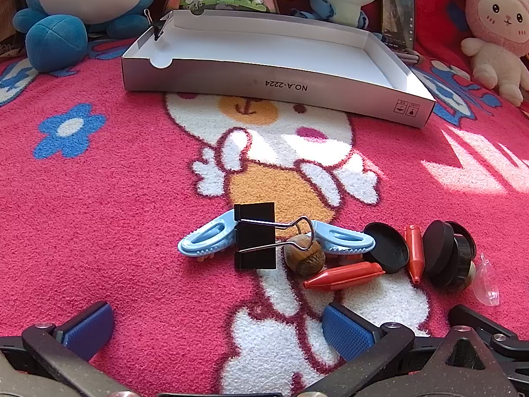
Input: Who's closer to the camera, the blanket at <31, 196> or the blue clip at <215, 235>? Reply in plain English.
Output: Looks like the blue clip.
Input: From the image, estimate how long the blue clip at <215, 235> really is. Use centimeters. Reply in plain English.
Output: Roughly 3.1 cm at its longest.
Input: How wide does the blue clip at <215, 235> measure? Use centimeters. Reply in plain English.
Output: Roughly 1.6 cm.
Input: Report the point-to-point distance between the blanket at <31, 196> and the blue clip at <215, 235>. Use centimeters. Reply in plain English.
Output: Estimated: 13.0 cm.
